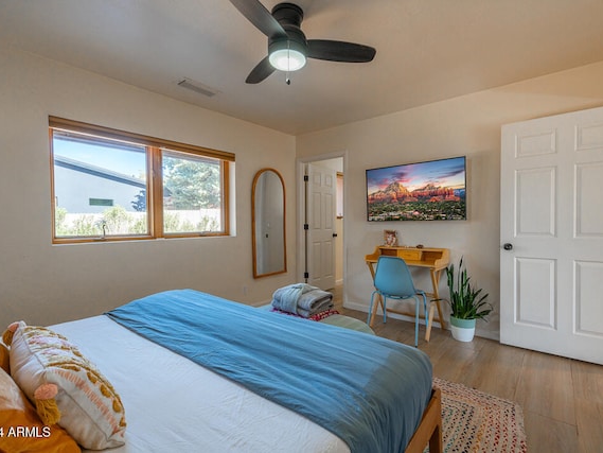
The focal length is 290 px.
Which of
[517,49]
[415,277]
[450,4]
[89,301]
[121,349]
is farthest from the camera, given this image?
[415,277]

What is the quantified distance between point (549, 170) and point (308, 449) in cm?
284

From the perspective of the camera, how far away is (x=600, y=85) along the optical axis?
7.38 feet

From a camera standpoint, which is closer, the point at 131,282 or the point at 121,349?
the point at 121,349

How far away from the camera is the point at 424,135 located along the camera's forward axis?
3.16m

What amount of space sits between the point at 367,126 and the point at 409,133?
572mm

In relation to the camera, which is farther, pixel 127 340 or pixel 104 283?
pixel 104 283

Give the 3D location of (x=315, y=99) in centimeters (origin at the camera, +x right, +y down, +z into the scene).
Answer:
(15, -133, 299)

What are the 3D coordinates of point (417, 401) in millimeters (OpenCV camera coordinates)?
(449, 675, 1089)

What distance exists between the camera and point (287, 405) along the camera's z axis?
2.93 ft

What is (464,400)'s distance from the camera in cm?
179

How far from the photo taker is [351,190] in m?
3.79

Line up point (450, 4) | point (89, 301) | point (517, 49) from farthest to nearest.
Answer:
point (89, 301) → point (517, 49) → point (450, 4)

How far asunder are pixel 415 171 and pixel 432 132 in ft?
1.50

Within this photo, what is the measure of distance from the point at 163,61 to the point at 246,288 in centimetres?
255

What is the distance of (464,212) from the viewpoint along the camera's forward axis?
285 centimetres

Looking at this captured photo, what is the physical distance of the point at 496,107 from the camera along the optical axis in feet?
8.88

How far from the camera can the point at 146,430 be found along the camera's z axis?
838 mm

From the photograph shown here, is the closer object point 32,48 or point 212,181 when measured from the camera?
point 32,48

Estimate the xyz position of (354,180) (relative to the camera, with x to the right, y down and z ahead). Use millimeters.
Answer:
(710, -605, 3761)

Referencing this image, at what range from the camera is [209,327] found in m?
1.50

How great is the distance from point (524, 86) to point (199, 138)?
3282mm

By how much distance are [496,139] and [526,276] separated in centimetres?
132
